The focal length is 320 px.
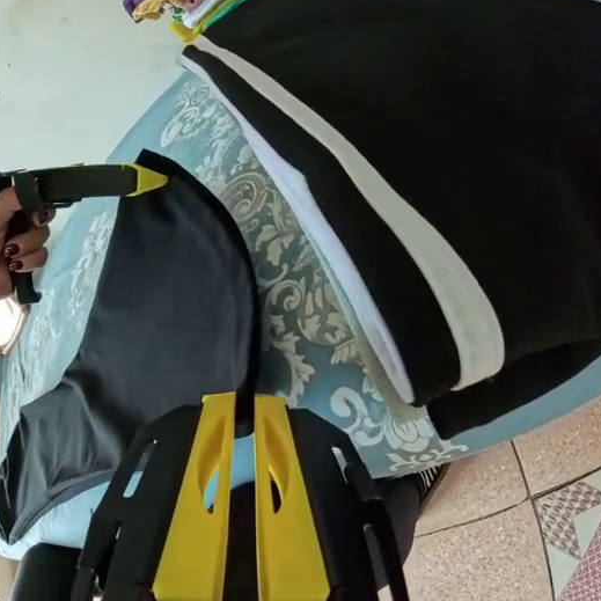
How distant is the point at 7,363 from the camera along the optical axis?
1.25 metres

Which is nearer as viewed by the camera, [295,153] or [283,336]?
[295,153]

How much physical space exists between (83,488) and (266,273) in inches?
18.35

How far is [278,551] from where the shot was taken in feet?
0.18

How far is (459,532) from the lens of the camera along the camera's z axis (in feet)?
2.22

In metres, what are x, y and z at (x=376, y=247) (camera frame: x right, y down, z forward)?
(0.028, -0.020, 0.122)

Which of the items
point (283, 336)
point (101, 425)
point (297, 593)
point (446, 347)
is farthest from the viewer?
point (101, 425)

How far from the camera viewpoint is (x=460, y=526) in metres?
0.68

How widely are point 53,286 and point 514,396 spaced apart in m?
1.30

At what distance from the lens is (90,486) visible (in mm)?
389

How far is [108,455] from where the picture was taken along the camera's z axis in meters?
0.39

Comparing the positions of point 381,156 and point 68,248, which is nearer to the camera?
point 381,156

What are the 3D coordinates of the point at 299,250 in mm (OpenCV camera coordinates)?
(-1, -52, 346)

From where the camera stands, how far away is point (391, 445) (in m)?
0.24

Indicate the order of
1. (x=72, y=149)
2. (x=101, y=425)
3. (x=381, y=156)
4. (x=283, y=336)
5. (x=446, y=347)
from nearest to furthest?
(x=446, y=347)
(x=381, y=156)
(x=283, y=336)
(x=101, y=425)
(x=72, y=149)

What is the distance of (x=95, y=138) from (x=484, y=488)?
162.2cm

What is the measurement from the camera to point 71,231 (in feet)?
3.52

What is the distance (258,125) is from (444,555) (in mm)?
997

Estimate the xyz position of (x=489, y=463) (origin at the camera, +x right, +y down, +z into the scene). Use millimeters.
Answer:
(521, 381, 719)

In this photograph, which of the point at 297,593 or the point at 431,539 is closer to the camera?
the point at 297,593

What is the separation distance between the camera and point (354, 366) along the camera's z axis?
25.5 centimetres

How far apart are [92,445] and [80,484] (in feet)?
0.26

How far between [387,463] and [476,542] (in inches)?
28.64
